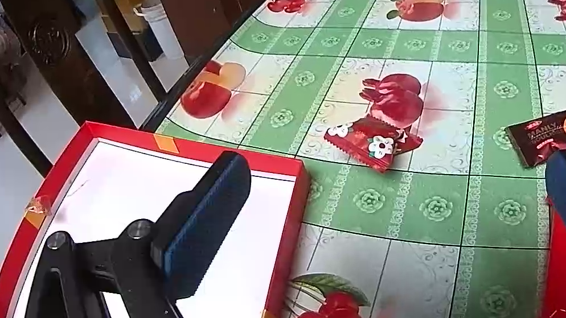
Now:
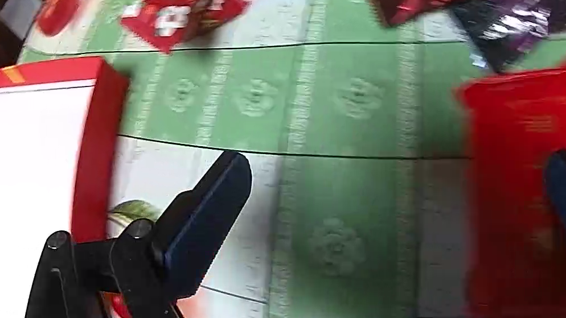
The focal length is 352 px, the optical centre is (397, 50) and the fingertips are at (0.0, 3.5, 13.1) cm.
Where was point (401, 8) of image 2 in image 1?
[537, 155]
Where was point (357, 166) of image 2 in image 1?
[512, 254]
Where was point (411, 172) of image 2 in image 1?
[547, 257]
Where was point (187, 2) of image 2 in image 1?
[389, 135]
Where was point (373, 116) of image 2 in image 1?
[522, 223]
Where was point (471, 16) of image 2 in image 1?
out of view
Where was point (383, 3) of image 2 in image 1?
[524, 151]
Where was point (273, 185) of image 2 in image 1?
[453, 265]
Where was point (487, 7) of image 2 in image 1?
out of view
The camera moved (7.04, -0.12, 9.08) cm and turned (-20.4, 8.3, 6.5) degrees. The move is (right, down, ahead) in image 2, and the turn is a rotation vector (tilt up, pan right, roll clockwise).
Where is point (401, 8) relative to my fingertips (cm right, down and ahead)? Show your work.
Match in image 1: (537, 155)
Lens distortion: too large to triangulate
Depth by eye ≈ 17.6 cm
Right of the camera = (x - centre x) * depth / focal length = (401 - 397) * 17.6 / 352 = 0.2 cm
Down from the camera = (y - centre y) * depth / focal length = (8 - 50) * 17.6 / 352 = -2.1 cm
From the fingertips = (right, down, depth) - fingertips = (0.2, -2.1, 17.6) - (0.0, 3.5, 13.1) = (0.2, -5.6, 4.5) cm
Between the fingers? no
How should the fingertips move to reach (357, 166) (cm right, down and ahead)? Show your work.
Match in image 1: (512, 254)
Lens distortion: too large to triangulate
Depth by eye ≈ 14.3 cm
Right of the camera ≈ -1.7 cm
Down from the camera ≈ 4.9 cm
From the fingertips = (right, down, depth) - fingertips = (-1.7, 4.9, 14.3) - (0.0, 3.5, 13.1) = (-1.7, 1.4, 1.2) cm
Between the fingers? maybe
